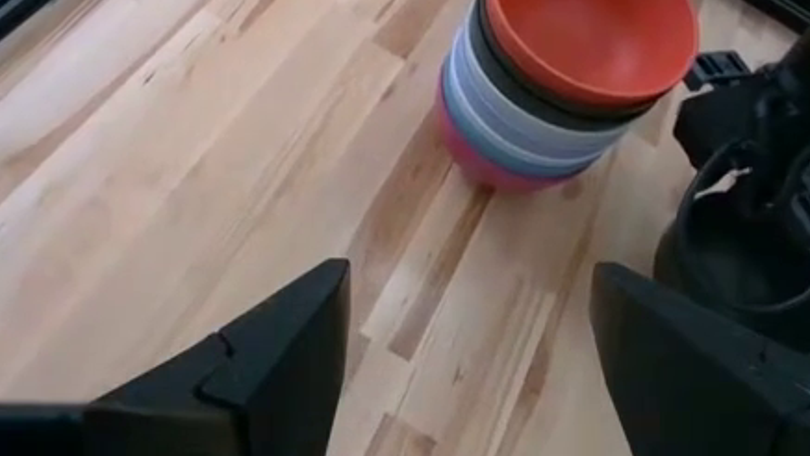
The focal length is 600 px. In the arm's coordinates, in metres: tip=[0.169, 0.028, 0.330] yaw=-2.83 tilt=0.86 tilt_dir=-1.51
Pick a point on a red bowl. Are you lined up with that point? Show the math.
Red bowl: at (590, 6)
Spot straight below the gripper: (306, 442)
Error right in the picture ≈ 0.175 m
Error up in the picture ≈ 0.299 m
Picture right, in the arm's axes = (cos(yaw), sin(yaw)) = (cos(-2.83), sin(-2.83)) = (-0.952, -0.307)
Picture up, in the arm's axes = (-sin(yaw), cos(yaw)) = (0.307, -0.952)
Move = error right · picture right + error up · picture up = 0.175 · (-0.952, -0.307) + 0.299 · (0.307, -0.952) = (-0.075, -0.338) m
Goal = tip + move = (0.169, 0.028) + (-0.075, -0.338) = (0.094, -0.310) m
Length of the move = √((-0.075)² + (-0.338)²) = 0.346 m
Lined up (within 0.02 m)? 0.346 ≥ 0.02, so no
